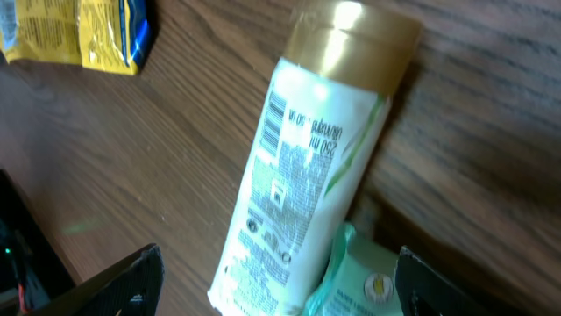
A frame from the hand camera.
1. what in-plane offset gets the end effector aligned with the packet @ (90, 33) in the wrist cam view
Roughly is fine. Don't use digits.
Left: one hundred fifty-one millimetres, up: sixty-seven millimetres
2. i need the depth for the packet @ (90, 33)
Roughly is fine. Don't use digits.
Two hundred twenty-six millimetres
